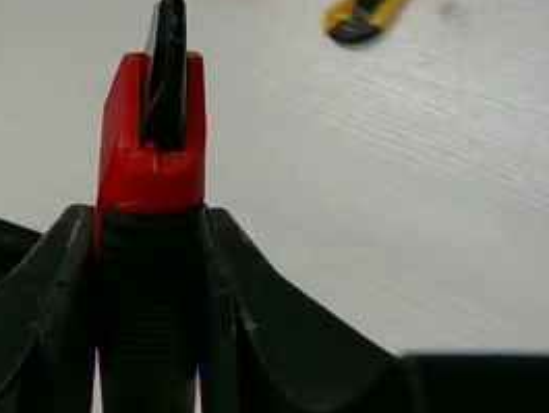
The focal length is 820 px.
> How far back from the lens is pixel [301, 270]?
44.9 cm
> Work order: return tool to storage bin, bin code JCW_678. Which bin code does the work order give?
The work order gives bin code JCW_678.
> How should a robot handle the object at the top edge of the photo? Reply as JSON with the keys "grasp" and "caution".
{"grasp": "close gently around the body of the object", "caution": "keep clear of any blade, as it may be sharp"}
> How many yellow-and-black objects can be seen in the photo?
There is one yellow-and-black object.
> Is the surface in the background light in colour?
Yes, it is.
